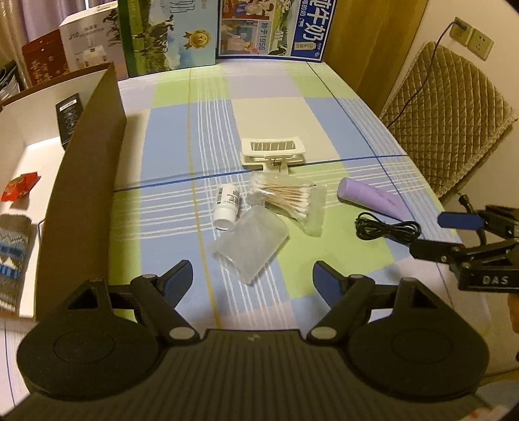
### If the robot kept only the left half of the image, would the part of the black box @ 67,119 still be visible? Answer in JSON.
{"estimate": "yes"}

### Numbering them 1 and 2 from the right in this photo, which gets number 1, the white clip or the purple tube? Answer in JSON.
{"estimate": "the purple tube"}

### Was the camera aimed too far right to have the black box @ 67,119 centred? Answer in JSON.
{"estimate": "yes"}

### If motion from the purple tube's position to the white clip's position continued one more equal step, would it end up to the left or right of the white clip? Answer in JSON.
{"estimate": "left"}

